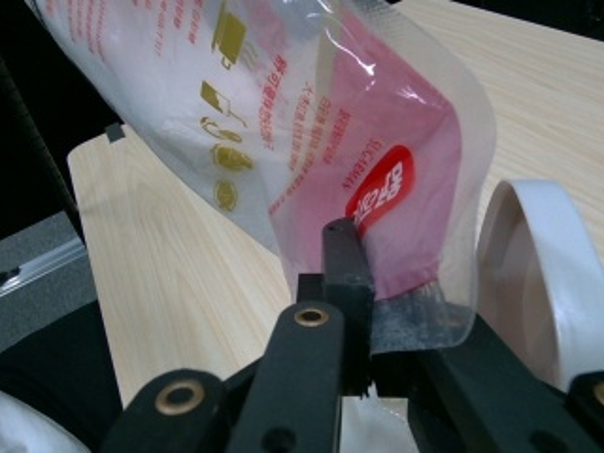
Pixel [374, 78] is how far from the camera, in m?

0.094 m

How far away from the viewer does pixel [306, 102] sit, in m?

0.118 m

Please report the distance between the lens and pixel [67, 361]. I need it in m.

0.406 m

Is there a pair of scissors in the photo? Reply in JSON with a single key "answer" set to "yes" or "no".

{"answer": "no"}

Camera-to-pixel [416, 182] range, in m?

0.085 m

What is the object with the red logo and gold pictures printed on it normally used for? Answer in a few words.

Packaging a product

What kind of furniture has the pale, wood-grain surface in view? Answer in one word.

Table

